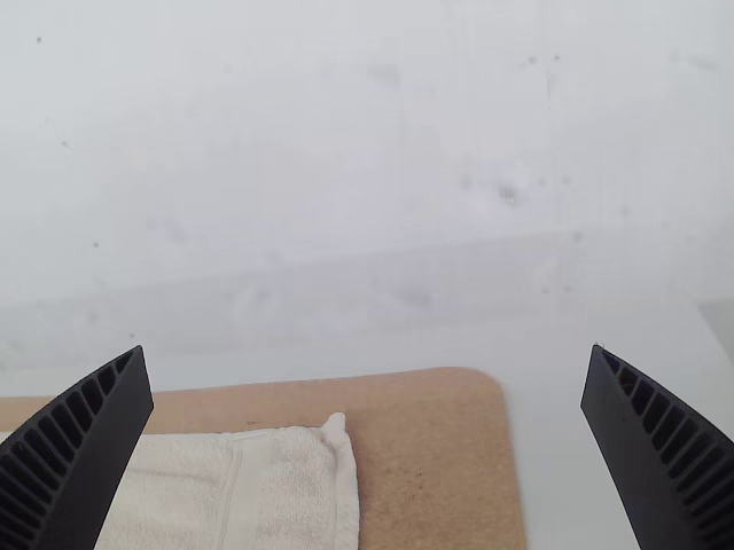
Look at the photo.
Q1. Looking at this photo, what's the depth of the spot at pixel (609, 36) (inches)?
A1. 24.9 inches

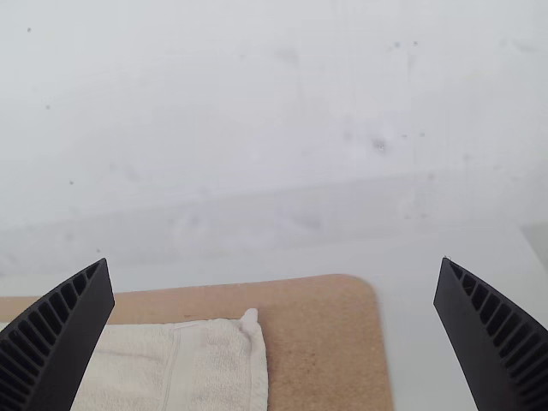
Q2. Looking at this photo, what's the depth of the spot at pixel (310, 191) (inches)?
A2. 31.4 inches

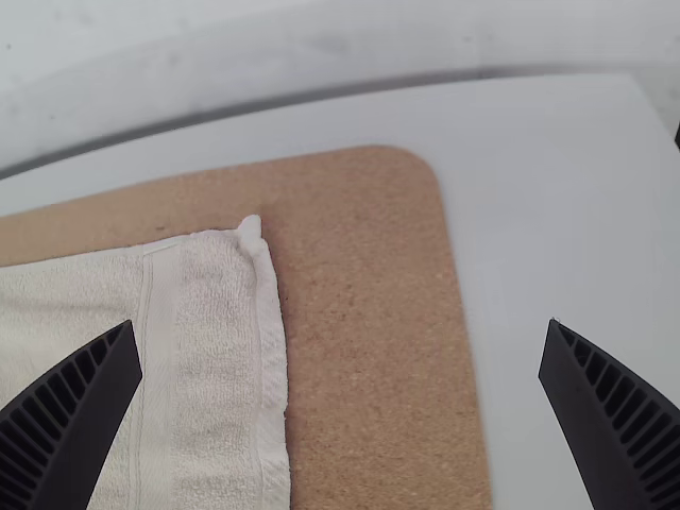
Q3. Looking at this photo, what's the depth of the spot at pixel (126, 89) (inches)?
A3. 28.5 inches

